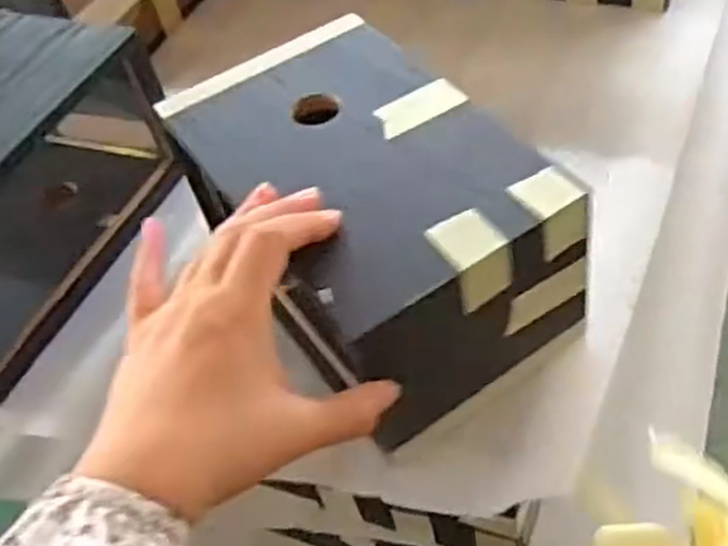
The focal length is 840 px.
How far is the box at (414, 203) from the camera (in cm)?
45.7
